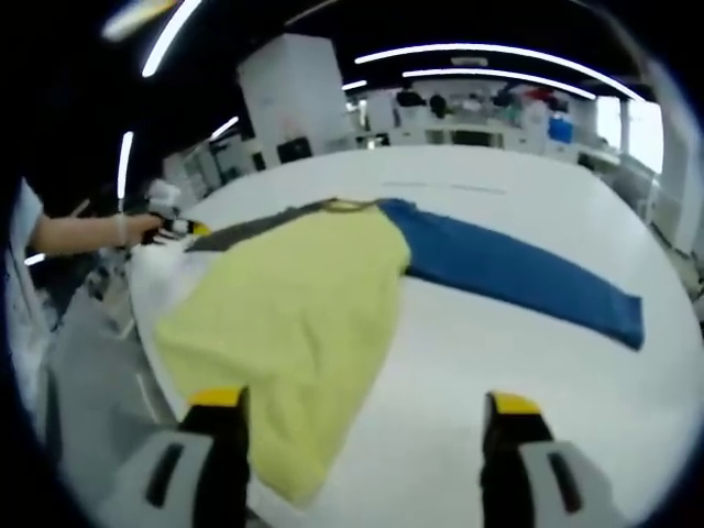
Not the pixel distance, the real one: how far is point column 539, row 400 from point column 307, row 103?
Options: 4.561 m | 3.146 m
3.146 m
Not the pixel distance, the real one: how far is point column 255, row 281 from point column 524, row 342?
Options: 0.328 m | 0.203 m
0.328 m
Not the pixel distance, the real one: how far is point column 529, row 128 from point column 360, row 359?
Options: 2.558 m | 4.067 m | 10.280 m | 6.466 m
2.558 m
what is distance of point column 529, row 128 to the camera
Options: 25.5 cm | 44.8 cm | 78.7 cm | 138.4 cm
138.4 cm
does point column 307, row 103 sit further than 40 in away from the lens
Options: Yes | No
Yes
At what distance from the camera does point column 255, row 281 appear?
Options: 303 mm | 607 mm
303 mm
